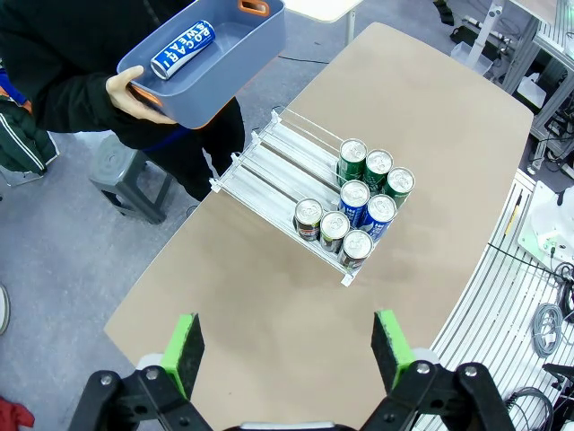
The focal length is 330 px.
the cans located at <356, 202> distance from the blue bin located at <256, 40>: 0.325 meters
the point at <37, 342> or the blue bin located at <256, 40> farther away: The point at <37, 342>
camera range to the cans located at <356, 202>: 0.550 meters
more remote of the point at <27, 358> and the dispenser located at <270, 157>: The point at <27, 358>
